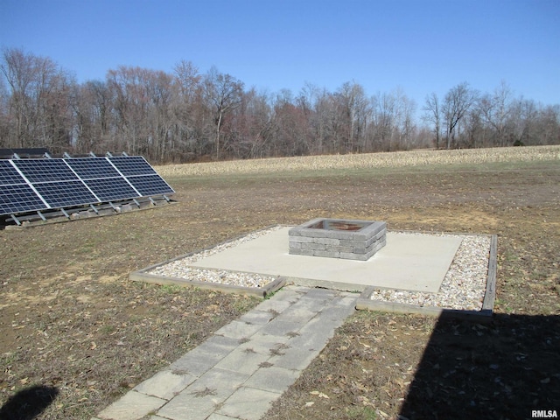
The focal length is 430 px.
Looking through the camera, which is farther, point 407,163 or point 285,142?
point 285,142

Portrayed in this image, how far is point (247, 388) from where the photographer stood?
3.52m

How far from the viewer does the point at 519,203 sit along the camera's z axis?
13.1 m

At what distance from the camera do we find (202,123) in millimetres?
54375

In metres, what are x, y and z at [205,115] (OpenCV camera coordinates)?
(-9.53, -11.99, 55.19)

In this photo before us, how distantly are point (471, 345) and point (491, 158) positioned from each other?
1128 inches

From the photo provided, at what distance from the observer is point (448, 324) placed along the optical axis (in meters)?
4.68

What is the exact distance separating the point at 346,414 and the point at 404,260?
4.37 meters

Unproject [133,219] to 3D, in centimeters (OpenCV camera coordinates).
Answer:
(-439, 27, 1296)

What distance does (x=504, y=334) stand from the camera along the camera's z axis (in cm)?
440

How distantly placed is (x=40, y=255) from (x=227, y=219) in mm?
5076

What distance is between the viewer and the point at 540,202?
42.5 feet

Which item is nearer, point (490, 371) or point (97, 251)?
point (490, 371)

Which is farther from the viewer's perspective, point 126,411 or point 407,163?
point 407,163

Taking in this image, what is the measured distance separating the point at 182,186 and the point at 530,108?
229ft

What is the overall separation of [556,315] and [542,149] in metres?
39.7

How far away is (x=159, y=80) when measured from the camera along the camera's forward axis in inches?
2105

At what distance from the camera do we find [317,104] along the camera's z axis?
6550 cm

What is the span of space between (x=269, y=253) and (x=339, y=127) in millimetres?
57905

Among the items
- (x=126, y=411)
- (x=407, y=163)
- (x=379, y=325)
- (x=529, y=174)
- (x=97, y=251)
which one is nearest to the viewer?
(x=126, y=411)

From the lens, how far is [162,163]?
48.0 meters

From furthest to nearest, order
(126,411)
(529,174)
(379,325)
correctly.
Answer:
1. (529,174)
2. (379,325)
3. (126,411)

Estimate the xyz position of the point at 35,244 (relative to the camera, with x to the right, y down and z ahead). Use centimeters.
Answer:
(-544, 77, 962)
